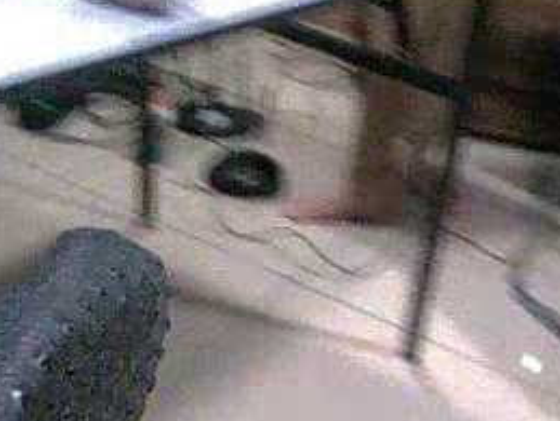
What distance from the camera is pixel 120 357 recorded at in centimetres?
9.1

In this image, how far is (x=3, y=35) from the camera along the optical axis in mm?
527

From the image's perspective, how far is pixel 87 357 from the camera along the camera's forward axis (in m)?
0.083

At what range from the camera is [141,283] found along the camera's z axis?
9.6 cm

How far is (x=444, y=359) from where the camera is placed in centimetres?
136.7

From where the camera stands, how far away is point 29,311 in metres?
0.082

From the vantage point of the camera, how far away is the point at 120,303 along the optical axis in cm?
9.0
